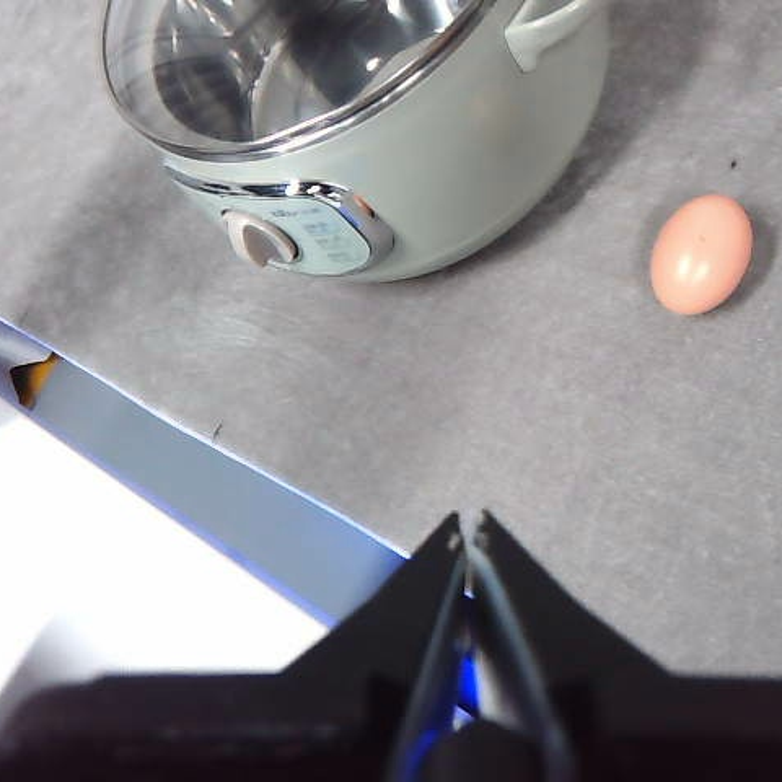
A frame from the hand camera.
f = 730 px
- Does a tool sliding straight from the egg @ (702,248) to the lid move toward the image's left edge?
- yes
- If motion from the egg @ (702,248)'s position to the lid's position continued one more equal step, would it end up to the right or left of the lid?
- left
